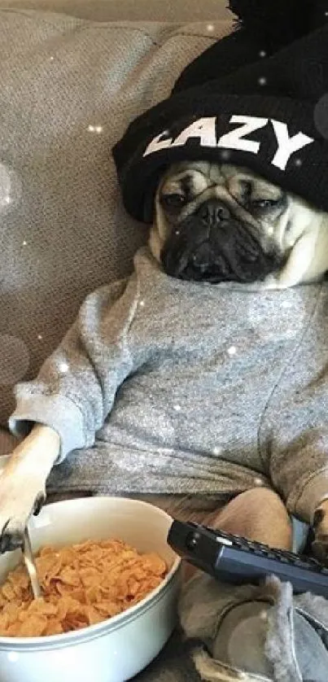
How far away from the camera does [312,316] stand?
1.10 meters

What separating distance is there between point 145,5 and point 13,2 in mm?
278

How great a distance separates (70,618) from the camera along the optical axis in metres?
0.90

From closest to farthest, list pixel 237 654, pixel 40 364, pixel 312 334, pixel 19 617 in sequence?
1. pixel 237 654
2. pixel 19 617
3. pixel 312 334
4. pixel 40 364

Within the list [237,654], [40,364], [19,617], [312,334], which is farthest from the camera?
[40,364]

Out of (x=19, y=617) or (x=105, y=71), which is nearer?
(x=19, y=617)

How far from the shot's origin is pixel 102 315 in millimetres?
1206

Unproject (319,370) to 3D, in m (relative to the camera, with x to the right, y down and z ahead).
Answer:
(0.16, 0.03, 1.07)

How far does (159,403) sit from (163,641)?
30 centimetres

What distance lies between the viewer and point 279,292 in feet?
3.65

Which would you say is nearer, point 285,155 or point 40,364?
point 285,155

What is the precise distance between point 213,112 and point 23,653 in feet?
1.83

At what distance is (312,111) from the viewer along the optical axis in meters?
1.04

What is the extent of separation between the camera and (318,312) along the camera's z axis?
1.10m

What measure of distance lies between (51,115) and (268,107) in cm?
39

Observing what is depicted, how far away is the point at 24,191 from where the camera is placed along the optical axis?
1.34 m

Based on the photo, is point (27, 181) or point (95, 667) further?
point (27, 181)

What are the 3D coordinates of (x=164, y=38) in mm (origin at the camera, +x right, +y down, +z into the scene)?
(0, -388, 1351)

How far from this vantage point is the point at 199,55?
4.14ft

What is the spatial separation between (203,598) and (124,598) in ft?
0.38

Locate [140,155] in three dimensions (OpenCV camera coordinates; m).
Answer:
(-0.03, -0.20, 1.13)

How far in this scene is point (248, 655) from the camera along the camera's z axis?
73 centimetres

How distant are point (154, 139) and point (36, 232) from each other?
271 mm
